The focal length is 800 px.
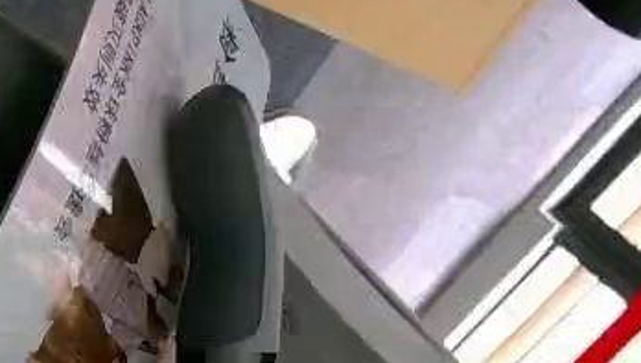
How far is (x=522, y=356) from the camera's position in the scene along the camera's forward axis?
3388 millimetres

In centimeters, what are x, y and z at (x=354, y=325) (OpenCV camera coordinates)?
(5.1, 22.8, 125.8)

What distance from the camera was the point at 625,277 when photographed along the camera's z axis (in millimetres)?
3220

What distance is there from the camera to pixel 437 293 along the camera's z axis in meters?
3.374

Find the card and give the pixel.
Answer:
[104, 198]

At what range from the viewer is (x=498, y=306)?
3407 millimetres

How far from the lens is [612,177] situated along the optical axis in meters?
3.356

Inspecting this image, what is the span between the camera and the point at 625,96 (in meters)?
3.211

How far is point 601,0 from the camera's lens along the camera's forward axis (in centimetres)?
100.4

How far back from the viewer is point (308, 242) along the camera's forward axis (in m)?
1.450
